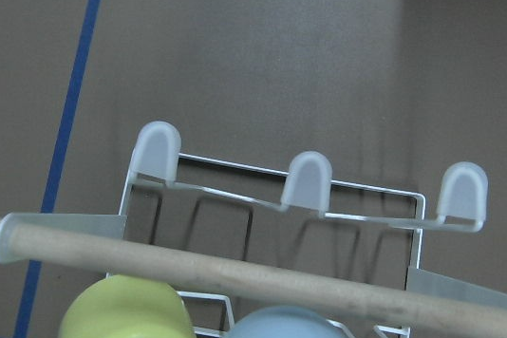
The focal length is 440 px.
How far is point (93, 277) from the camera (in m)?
0.340
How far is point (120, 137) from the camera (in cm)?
35.2
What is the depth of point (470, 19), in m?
0.366
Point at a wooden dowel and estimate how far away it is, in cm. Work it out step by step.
Location: (189, 271)
Edge pixels: (280, 302), (286, 270)
Size in the image = sqrt((286 - 280)^2 + (302 - 270)^2) = 33 px
True size: about 1.3 cm
Depth = focal length * true size / size in the image = 440 * 1.3 / 33 = 17.3 cm
